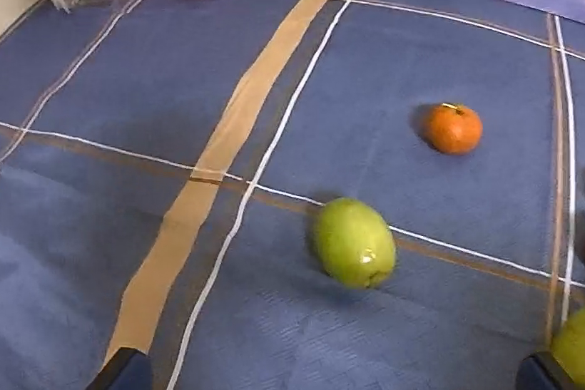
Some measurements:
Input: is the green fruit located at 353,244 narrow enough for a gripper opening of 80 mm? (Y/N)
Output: Y
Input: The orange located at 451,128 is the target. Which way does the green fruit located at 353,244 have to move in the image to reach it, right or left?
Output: right
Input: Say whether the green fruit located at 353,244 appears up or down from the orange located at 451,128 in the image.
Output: down
